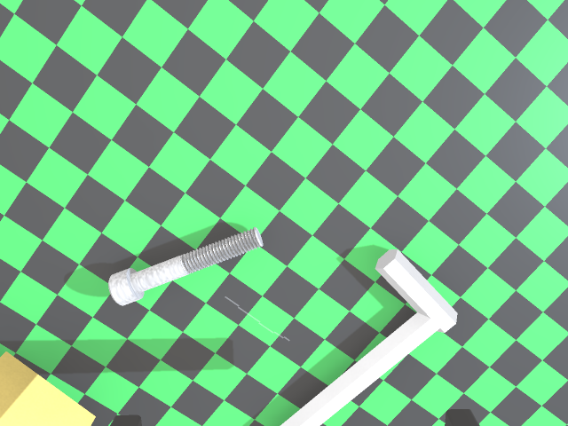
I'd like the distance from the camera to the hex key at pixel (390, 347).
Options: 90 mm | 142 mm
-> 142 mm
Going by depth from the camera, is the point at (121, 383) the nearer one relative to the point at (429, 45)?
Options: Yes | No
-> No
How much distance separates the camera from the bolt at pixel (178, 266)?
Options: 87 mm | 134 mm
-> 134 mm
